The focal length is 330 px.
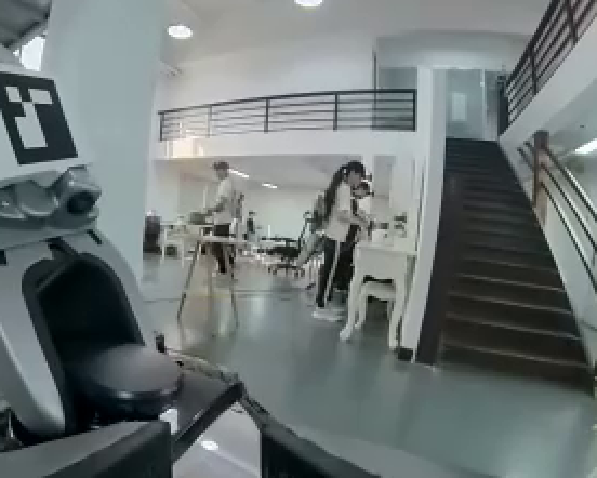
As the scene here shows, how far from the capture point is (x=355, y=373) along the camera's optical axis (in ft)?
6.833

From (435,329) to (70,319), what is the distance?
2462mm

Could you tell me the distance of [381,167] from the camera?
597.5 cm

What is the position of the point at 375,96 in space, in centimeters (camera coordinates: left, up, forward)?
(-154.3, 273.5, 624.9)

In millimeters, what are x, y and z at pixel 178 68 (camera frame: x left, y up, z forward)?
(2667, 4137, 6987)

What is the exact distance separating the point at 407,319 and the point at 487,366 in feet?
2.377

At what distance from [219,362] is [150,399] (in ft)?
6.662

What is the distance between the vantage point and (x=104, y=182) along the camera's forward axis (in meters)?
0.720

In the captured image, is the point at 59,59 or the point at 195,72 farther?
the point at 195,72

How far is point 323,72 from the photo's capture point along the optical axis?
648.2 cm

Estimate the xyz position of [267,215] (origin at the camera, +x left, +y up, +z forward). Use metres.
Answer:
(0.649, 0.510, 6.927)

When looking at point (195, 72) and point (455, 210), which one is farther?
point (195, 72)

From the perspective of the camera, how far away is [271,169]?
266.72 inches

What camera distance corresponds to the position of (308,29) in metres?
6.428

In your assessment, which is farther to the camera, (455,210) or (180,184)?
(180,184)

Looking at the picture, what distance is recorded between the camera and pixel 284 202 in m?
6.846

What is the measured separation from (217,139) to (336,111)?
2524 mm

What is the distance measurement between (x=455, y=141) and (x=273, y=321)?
184.06 inches

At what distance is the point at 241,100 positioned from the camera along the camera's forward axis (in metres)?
6.660

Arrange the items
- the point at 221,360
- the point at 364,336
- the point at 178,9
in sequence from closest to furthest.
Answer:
the point at 221,360, the point at 364,336, the point at 178,9

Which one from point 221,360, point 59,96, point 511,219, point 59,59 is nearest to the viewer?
point 59,96

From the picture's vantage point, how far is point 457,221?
223.9 centimetres

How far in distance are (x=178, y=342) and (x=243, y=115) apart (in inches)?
225.18
